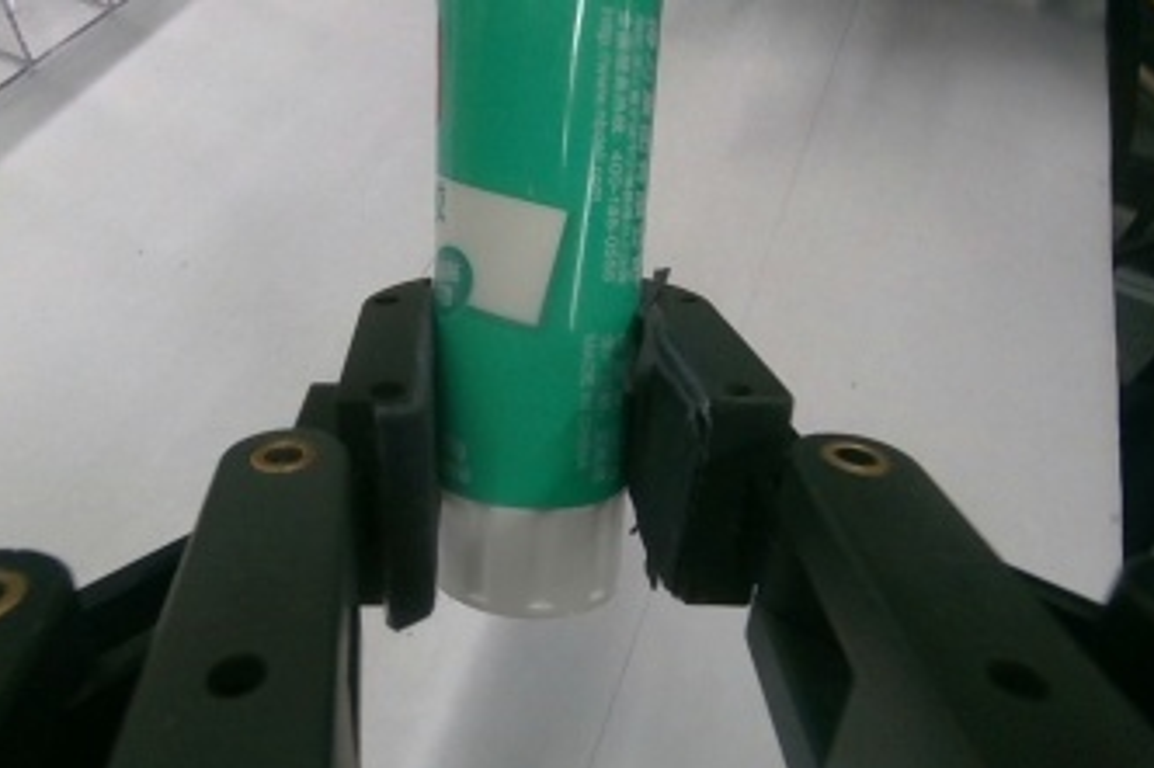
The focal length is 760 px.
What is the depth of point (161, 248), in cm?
22.1
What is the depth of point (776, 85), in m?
0.294
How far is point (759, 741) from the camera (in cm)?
16.1
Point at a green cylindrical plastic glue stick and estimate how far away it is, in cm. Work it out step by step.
Position in the image: (543, 262)
Edge pixels: (438, 305), (632, 308)
Size in the image = √((632 - 438)² + (308 - 305)²) = 194 px
Real size ≈ 2.4 cm
Depth = focal length × real size / size in the image = 760 × 2.4 / 194 = 9.4 cm
